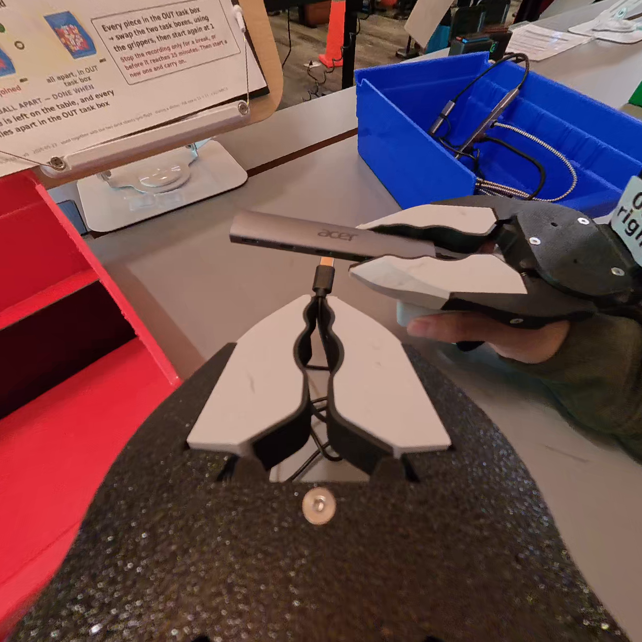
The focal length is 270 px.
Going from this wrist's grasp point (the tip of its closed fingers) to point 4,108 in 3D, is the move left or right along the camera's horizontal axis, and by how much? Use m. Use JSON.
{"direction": "left", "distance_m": 0.260}

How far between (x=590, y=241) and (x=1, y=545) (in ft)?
1.363

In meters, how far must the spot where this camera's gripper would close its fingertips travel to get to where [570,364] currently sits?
0.176

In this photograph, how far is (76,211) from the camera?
1.234 ft

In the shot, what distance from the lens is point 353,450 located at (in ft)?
0.234

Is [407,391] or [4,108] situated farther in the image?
[4,108]

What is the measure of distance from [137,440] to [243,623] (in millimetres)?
44

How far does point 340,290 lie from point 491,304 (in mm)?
171

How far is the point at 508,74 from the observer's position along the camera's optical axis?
0.373 m

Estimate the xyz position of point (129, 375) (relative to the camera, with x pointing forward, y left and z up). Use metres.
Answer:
(0.242, 0.172, -0.049)

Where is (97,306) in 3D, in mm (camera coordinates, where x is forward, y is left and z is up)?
(215, 179, 11)

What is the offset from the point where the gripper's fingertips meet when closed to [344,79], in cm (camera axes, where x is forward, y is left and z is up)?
(187.8, -17.7, 180.2)

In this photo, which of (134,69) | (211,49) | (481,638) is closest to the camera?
(481,638)

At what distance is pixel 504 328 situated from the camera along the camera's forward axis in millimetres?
170

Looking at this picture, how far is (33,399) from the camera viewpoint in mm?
230

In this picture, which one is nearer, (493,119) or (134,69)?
(134,69)

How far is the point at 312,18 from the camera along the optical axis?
3462mm

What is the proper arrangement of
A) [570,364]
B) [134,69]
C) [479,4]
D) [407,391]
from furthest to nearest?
[479,4] > [134,69] > [570,364] > [407,391]

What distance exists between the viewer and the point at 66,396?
23.1 centimetres

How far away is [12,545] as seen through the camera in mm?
179

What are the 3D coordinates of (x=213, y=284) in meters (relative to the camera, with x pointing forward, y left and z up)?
(0.302, 0.121, 0.041)

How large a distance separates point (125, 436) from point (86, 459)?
0.028m

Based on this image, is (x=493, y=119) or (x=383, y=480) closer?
(x=383, y=480)

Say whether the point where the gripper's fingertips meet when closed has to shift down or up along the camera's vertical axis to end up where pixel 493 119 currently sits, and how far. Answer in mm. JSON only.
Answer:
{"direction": "up", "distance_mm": 263}

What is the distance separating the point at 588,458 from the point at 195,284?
384 mm

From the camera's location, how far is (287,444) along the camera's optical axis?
0.229 ft

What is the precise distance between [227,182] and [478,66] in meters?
0.415
